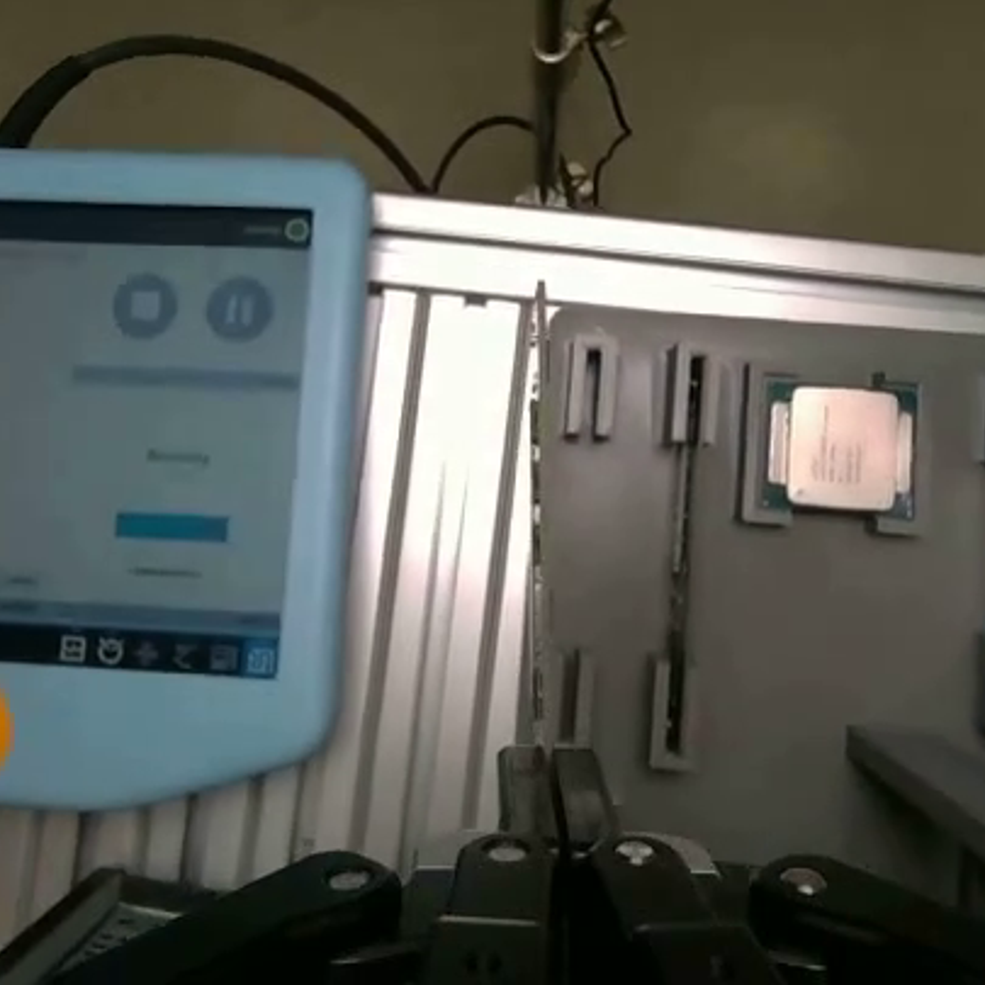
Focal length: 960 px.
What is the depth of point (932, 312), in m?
0.36
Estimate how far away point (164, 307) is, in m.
0.34
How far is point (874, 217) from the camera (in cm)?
119.8
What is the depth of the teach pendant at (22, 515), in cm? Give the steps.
Physical size ≈ 22.5 cm
Endpoints: (11, 803), (36, 154)
Size in the image = √((36 − 11)² + (803 − 154)²) = 649 px
Distance from the camera = focal length × physical size ÷ size in the image = 960 × 22.5 ÷ 649 = 33.3 cm
